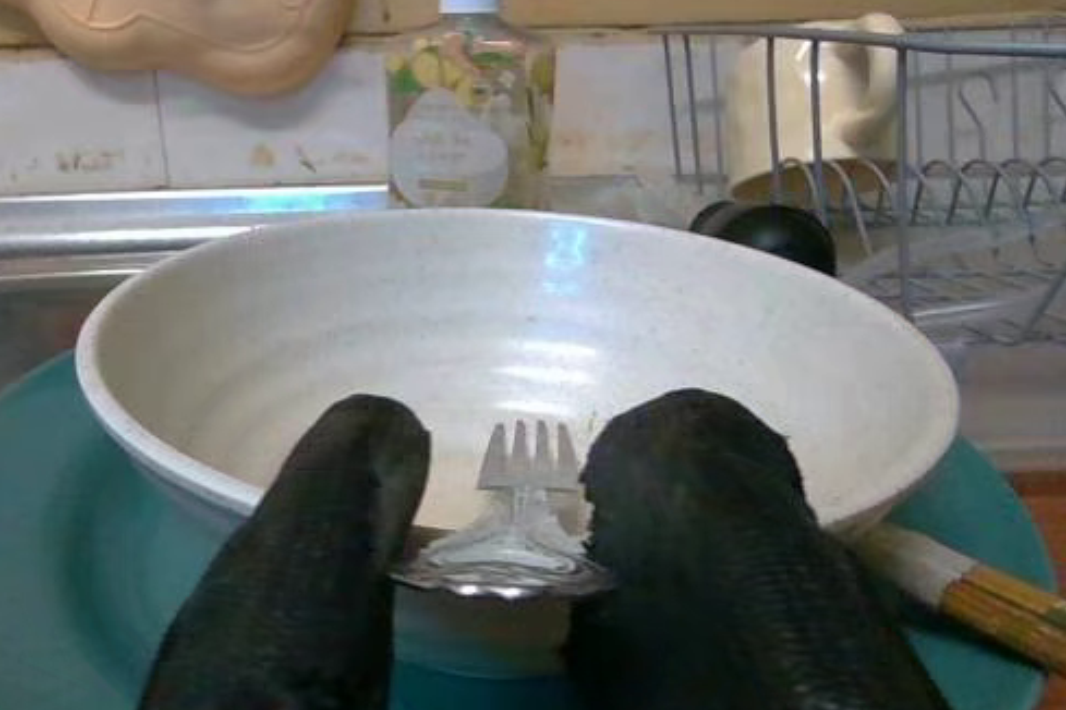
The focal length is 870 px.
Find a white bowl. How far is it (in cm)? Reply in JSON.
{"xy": [485, 316], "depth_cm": 24.4}
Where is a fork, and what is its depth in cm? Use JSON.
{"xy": [517, 554], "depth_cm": 9.1}
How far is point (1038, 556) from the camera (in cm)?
16.1
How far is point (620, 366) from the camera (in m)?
0.23
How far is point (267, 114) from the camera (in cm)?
52.8
